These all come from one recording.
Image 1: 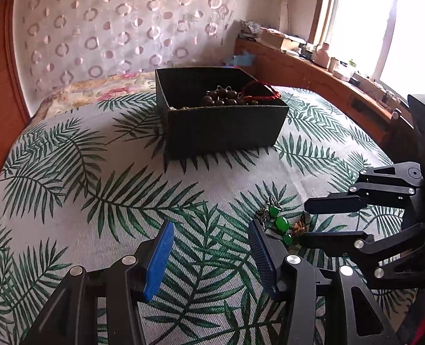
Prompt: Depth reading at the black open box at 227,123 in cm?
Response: 16.9

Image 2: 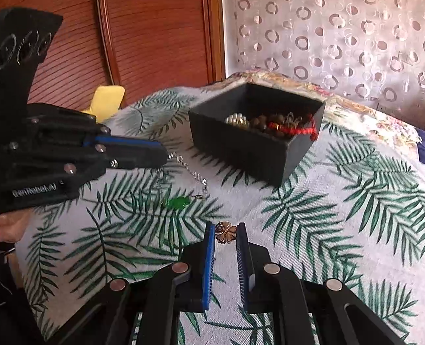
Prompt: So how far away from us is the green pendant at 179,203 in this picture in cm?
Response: 20.2

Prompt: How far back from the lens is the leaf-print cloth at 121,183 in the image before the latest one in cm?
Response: 15.7

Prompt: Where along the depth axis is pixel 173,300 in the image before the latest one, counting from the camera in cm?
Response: 9.9

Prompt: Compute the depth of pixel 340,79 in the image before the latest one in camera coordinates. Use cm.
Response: 102.6

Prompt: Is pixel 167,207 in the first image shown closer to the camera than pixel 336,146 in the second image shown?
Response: Yes

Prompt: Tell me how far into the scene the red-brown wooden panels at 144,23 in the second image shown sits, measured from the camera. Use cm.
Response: 76.5

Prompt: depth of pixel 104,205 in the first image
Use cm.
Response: 14.0

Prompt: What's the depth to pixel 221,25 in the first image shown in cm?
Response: 159.1

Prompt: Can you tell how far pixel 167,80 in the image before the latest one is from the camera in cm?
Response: 22.7

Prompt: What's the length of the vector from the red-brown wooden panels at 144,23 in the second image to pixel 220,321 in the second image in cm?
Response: 112.6

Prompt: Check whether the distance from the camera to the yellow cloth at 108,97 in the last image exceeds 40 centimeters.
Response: Yes

